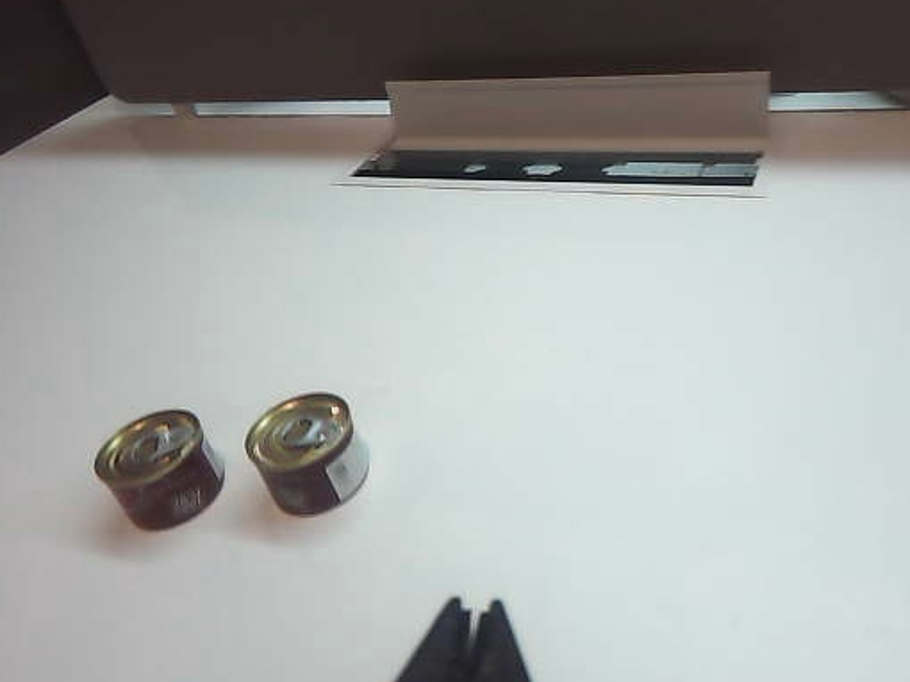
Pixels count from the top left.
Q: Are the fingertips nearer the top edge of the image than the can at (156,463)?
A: No
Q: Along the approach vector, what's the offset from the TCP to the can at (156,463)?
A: About 25.3 cm
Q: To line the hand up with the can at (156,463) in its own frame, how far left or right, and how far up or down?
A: Left: 20.1 cm, down: 20.3 cm
